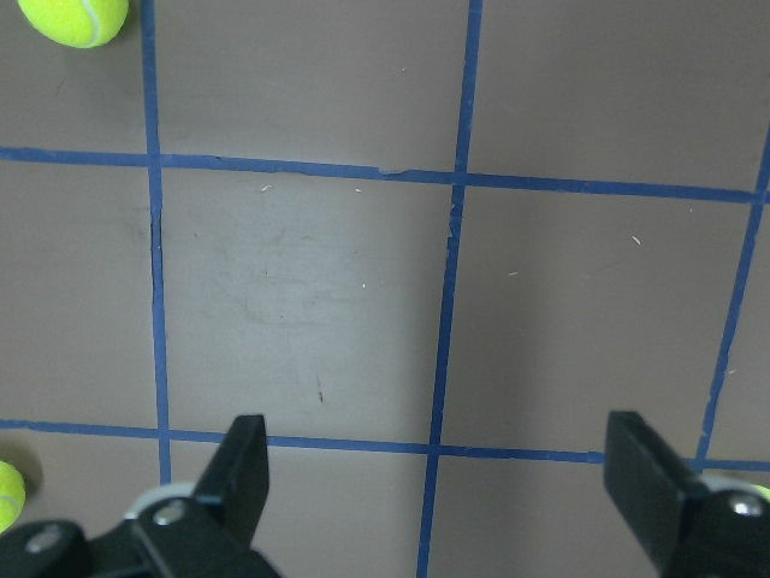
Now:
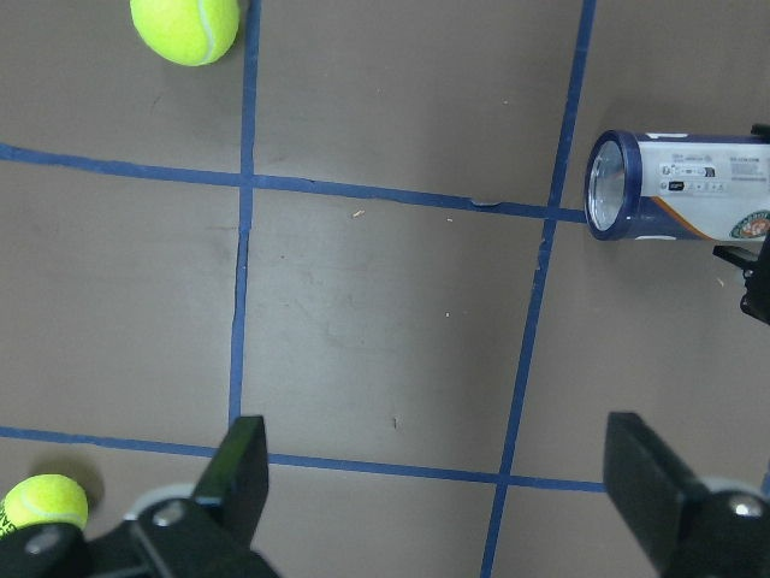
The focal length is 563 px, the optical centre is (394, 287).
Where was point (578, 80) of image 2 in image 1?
[474, 42]
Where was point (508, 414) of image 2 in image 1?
[433, 384]
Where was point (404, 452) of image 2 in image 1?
[333, 425]
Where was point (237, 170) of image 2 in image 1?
[144, 150]
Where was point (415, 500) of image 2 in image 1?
[348, 473]
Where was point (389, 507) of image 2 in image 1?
[323, 481]
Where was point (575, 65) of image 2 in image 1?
[470, 28]
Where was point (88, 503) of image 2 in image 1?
[25, 486]
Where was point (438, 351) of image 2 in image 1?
[358, 322]
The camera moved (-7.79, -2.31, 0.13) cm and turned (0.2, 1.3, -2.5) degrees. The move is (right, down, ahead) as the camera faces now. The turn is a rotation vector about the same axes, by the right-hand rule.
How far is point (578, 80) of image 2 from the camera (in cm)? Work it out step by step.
In image 1: (474, 42)
Lens distortion: small
Corrected for the turn = (474, 42) rotated by (-0.2, -1.3, 2.5) degrees = (471, 49)
Disparity in x = 471 - 578 = -107 px
Pixels from centre = 471 - 394 = 77 px
Depth = (focal length × move right - pixels from centre × move ahead) / disparity = (563 × (-7.79) - 77 × 0.13) / (-107) = (-4385.77 - 10.01) / (-107) = -4395.78 / (-107) = 41.1 cm
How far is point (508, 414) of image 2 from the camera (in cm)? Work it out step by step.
In image 1: (433, 384)
Lens distortion: small
Corrected for the turn = (433, 384) rotated by (-0.2, -1.3, 2.5) degrees = (416, 387)
Disparity in x = 416 - 508 = -92 px
Pixels from centre = 416 - 394 = 22 px
Depth = (focal length × move right - pixels from centre × move ahead) / disparity = (563 × (-7.79) - 22 × 0.13) / (-92) = (-4385.77 - 2.86) / (-92) = -4388.63 / (-92) = 47.7 cm
